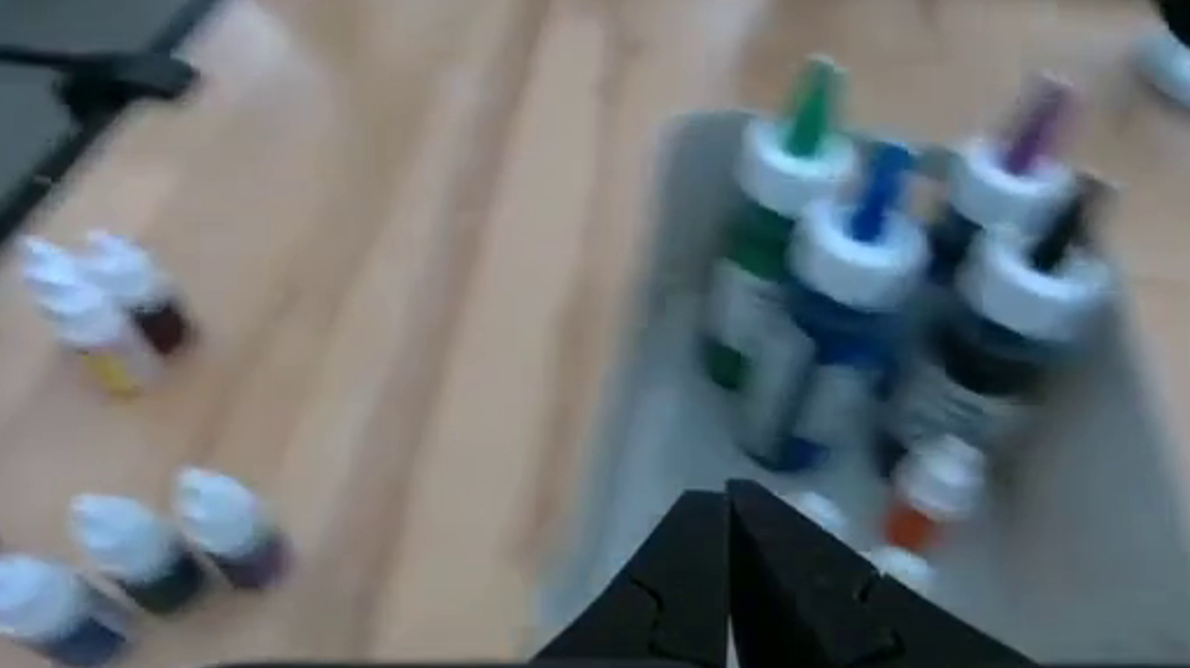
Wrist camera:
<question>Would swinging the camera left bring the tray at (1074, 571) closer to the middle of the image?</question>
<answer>no</answer>
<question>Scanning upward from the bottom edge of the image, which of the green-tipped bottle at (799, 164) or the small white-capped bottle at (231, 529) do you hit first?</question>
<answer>the small white-capped bottle</answer>
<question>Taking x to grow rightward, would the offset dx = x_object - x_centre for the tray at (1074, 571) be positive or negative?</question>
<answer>positive</answer>
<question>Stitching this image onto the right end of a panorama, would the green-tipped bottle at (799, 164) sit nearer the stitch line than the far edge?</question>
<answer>no</answer>
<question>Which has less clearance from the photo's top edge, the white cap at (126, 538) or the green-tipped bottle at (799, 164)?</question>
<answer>the green-tipped bottle</answer>
